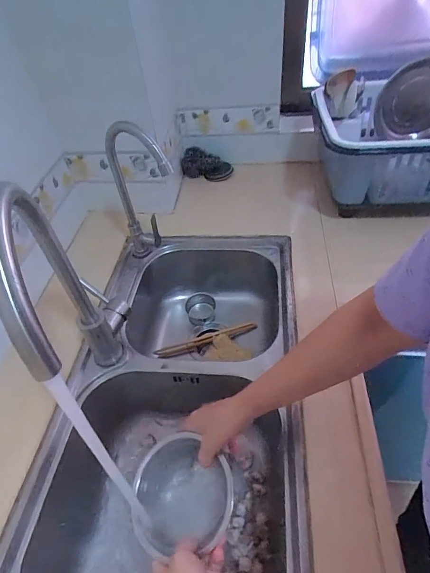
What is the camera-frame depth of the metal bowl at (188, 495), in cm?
49.0
